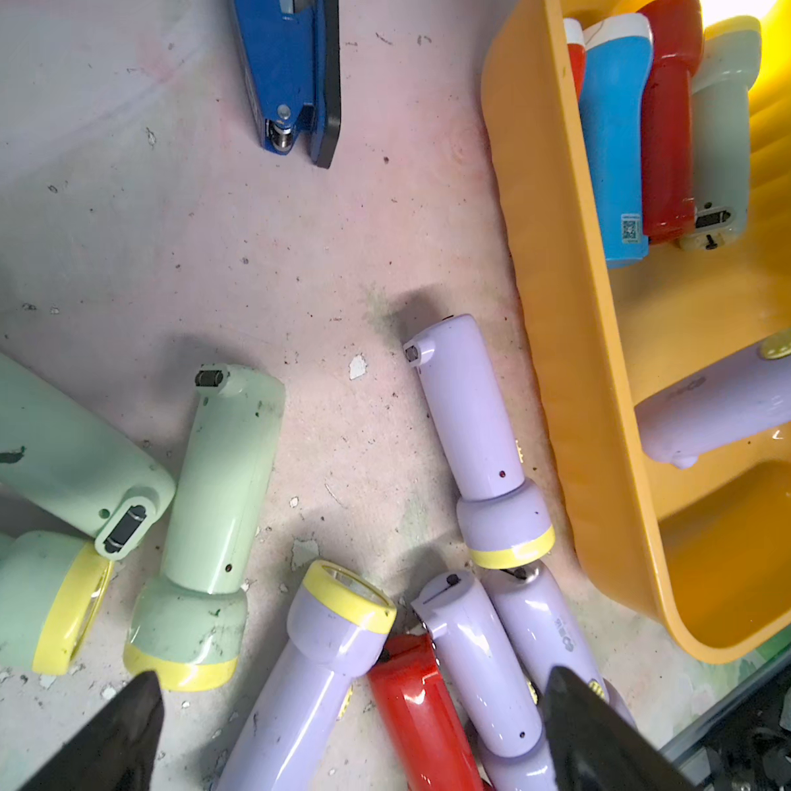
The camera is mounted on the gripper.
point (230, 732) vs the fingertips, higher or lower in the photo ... Lower
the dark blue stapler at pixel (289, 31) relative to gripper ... 2.7 centimetres to the left / 14.3 centimetres up / 17.9 centimetres forward
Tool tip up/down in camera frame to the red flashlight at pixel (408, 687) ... Down
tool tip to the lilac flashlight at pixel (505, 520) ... 14.4 centimetres
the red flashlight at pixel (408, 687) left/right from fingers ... 2.7 centimetres to the right
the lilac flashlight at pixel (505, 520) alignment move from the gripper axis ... 7.5 centimetres to the right / 5.0 centimetres down
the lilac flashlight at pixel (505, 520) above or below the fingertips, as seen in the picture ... Above
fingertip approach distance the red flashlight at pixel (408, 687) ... 7.3 centimetres
